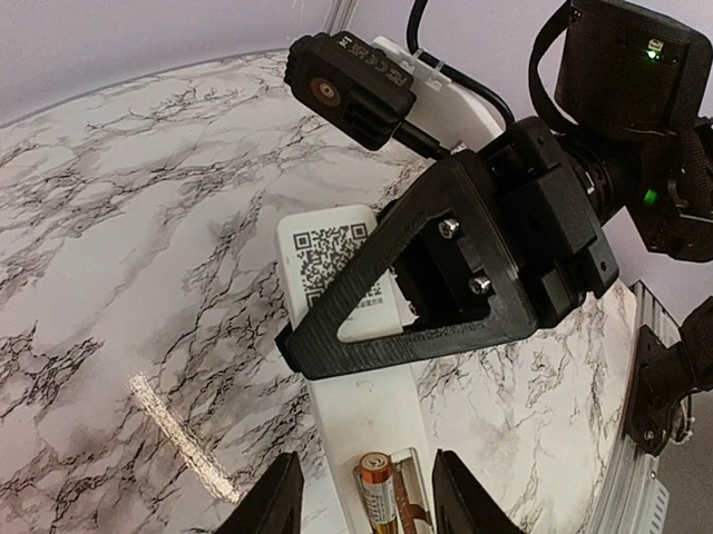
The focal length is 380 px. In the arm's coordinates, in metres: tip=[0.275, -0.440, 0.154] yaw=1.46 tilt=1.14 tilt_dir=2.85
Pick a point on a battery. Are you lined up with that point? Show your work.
Battery: pixel (374, 464)
Spot straight below the gripper: (338, 481)
Gap right in the image ≈ 0.009 m
Gap up in the image ≈ 0.006 m
Image right, in the arm's axes = (cos(yaw), sin(yaw)) = (cos(1.46), sin(1.46)) = (0.111, 0.994)
Image up, in the arm's axes = (-sin(yaw), cos(yaw)) = (-0.994, 0.111)
Move = gap right × image right + gap up × image up = 0.009 × (0.111, 0.994) + 0.006 × (-0.994, 0.111) = (-0.005, 0.010) m
Target = tip + move = (0.275, -0.440) + (-0.005, 0.010) = (0.270, -0.430) m
Length of the move = √((-0.005)² + 0.010²) = 0.011 m
Lined up (within 0.02 m)? 0.011 < 0.02, so yes
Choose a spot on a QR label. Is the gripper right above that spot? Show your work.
QR label: pixel (325, 249)
Spot straight below the gripper: (338, 481)
Gap right in the image ≈ -0.017 m
Gap up in the image ≈ 0.066 m
Image right, in the arm's axes = (cos(yaw), sin(yaw)) = (cos(1.46), sin(1.46)) = (0.111, 0.994)
Image up, in the arm's axes = (-sin(yaw), cos(yaw)) = (-0.994, 0.111)
Move = gap right × image right + gap up × image up = -0.017 × (0.111, 0.994) + 0.066 × (-0.994, 0.111) = (-0.067, -0.010) m
Target = tip + move = (0.275, -0.440) + (-0.067, -0.010) = (0.208, -0.450) m
Length of the move = √((-0.067)² + (-0.010)²) = 0.068 m
Lined up (within 0.02 m)? 0.068 ≥ 0.02, so no
